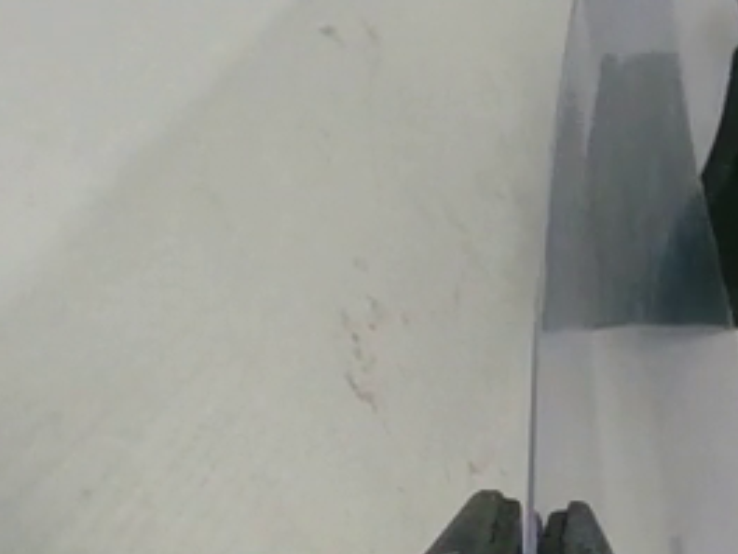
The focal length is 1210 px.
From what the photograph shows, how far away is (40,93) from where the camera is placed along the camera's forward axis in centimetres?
26.9

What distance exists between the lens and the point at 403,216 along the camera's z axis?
13.72 inches

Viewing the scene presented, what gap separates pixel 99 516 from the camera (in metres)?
0.257

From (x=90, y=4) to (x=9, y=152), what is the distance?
0.141ft

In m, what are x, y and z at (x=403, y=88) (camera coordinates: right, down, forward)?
(0.012, -0.054, 0.360)

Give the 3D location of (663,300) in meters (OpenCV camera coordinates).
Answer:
(0.108, 0.008, 0.430)

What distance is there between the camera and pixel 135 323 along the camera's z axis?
274 millimetres

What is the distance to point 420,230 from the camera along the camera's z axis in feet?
1.159

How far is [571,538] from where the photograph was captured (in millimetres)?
120

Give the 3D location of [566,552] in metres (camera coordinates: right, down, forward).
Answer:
(0.019, 0.027, 0.115)

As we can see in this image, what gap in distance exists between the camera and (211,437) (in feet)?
0.925

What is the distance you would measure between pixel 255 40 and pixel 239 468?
109 millimetres

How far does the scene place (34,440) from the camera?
0.250m

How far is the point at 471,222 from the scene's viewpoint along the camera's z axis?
1.222ft

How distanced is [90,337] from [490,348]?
139 mm
